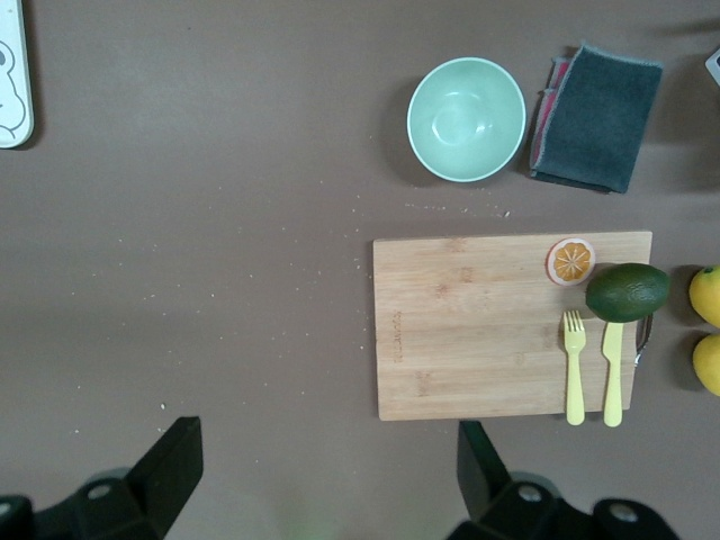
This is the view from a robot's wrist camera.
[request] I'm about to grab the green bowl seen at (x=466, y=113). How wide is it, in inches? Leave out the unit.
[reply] 4.7
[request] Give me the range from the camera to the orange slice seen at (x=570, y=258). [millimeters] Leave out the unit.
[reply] 509
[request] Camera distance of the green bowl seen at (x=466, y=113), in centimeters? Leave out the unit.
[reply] 47.5
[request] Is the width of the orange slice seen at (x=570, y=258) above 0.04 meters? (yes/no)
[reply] Yes
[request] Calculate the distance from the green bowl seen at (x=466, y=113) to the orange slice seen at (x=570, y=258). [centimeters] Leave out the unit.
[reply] 20.8
